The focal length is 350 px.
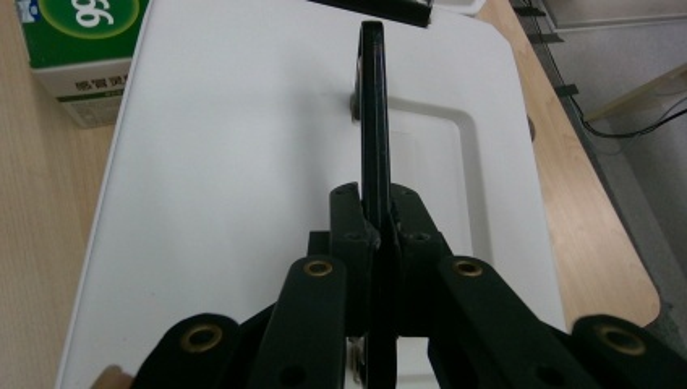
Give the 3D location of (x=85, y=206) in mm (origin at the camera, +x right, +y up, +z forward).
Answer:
(-188, -9, 255)

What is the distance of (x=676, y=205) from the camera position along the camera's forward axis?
1.43m

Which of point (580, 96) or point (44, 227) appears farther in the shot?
point (580, 96)

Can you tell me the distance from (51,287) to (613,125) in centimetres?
184.1

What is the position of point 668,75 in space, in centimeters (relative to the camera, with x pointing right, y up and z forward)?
(105.5, 38.5, 113.5)

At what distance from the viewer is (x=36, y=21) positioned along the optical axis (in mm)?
210

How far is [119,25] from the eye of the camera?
8.77 inches

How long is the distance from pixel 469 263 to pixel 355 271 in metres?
0.02

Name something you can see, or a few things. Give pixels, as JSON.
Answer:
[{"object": "lid", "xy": [226, 162]}, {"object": "handle", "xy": [373, 104]}]

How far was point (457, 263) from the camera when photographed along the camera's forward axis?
74mm

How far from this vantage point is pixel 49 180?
254 millimetres

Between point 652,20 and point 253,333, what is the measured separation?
2489mm

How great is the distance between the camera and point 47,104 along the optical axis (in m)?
0.27

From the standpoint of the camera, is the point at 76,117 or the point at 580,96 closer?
the point at 76,117

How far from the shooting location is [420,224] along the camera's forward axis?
0.09m

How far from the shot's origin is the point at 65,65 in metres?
0.21

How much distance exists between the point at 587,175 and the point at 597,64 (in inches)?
60.19

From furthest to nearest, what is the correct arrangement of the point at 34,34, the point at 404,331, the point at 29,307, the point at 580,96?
the point at 580,96, the point at 29,307, the point at 34,34, the point at 404,331
